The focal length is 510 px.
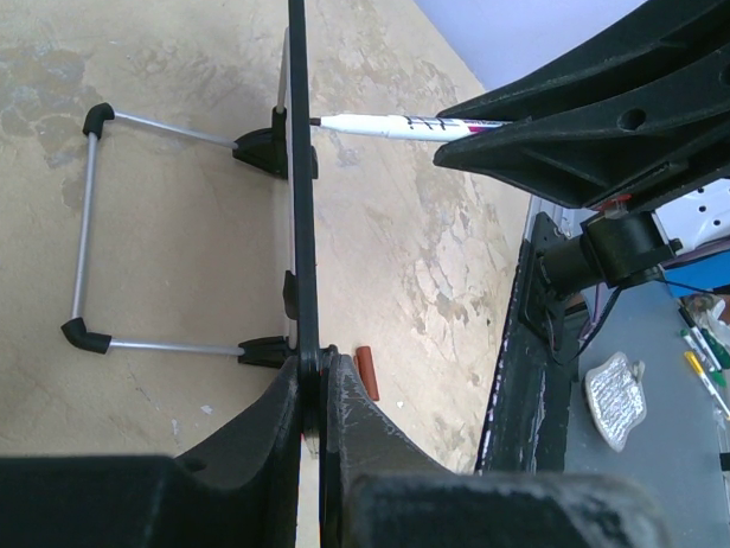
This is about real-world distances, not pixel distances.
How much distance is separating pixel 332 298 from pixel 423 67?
386 mm

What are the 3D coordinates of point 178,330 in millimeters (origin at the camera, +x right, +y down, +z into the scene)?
(-114, 34, 306)

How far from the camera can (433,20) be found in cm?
75.0

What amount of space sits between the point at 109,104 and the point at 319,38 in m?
0.258

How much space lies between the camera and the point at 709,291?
91.4 centimetres

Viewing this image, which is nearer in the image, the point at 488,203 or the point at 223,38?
the point at 223,38

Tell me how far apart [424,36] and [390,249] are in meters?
0.366

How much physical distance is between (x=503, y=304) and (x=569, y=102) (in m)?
0.364

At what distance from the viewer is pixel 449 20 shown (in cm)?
74.5

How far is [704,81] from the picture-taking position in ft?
0.587

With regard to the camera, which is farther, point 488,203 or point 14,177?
point 488,203

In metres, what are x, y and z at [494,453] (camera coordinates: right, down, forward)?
(0.116, 0.161, 0.457)

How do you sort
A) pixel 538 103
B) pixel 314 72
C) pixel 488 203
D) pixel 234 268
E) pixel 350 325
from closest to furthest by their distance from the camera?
pixel 538 103, pixel 234 268, pixel 350 325, pixel 314 72, pixel 488 203

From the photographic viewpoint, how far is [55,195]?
286 millimetres

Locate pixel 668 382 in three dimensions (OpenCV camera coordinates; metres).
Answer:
(0.459, 0.164, 0.775)

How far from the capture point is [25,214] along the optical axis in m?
0.271

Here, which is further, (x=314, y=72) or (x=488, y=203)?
(x=488, y=203)

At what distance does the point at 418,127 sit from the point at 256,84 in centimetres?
25.8

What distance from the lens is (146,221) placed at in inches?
12.52

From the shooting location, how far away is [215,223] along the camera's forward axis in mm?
353

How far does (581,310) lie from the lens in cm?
65.6

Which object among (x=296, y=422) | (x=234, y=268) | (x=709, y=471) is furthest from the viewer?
(x=709, y=471)

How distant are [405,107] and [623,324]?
44.5cm
